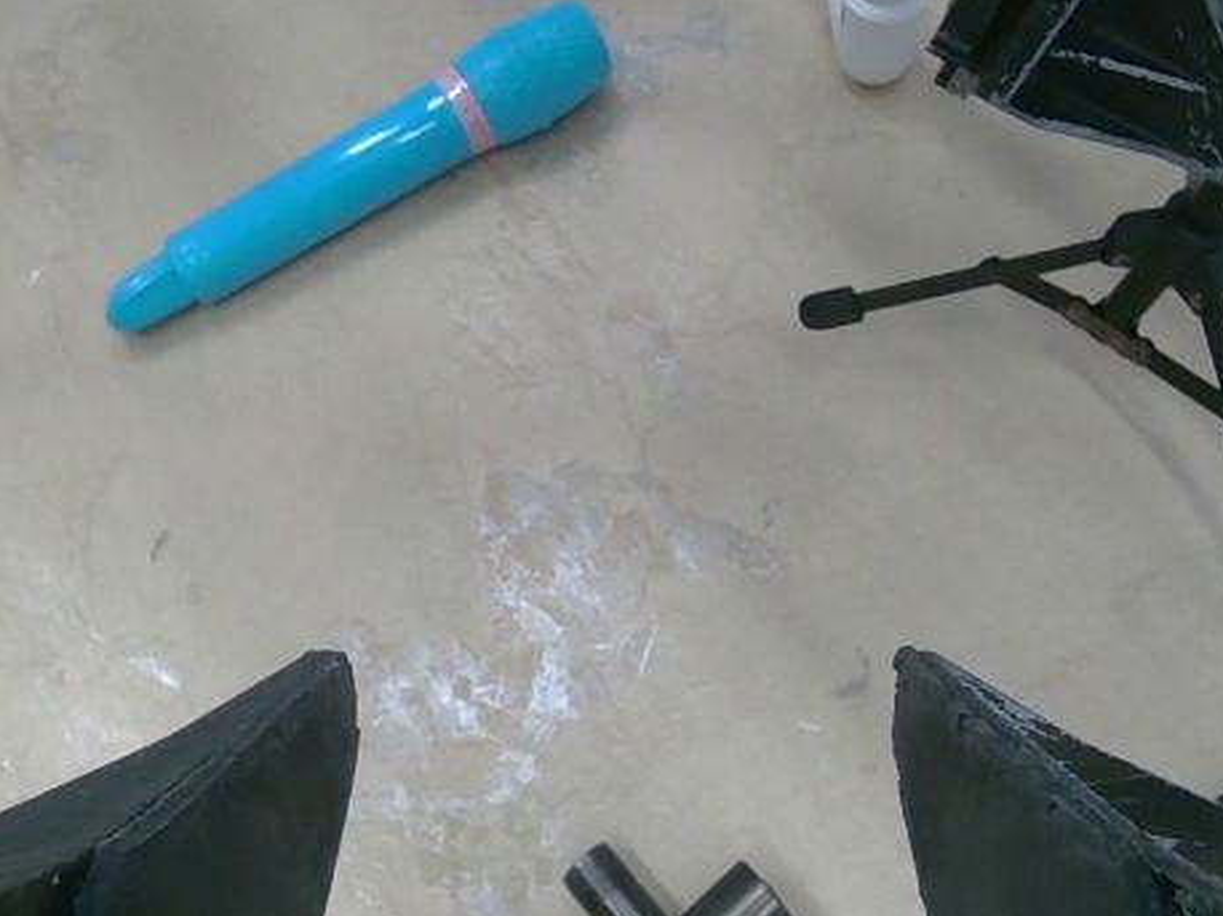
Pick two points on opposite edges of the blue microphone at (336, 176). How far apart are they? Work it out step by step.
Real size ≈ 22.6 cm
Endpoints: (113, 295), (599, 37)
Size in the image = sqrt((599 - 113)^2 + (295 - 37)^2) = 550 px
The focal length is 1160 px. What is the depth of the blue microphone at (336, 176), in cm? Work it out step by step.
Distance = focal length * real size / size in the image = 1160 * 22.6 / 550 = 47.7 cm
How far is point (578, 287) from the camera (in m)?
0.482
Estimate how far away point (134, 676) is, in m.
0.434
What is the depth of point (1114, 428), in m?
0.442
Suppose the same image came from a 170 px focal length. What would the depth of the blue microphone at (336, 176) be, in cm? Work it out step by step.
Distance = focal length * real size / size in the image = 170 * 22.6 / 550 = 7.0 cm
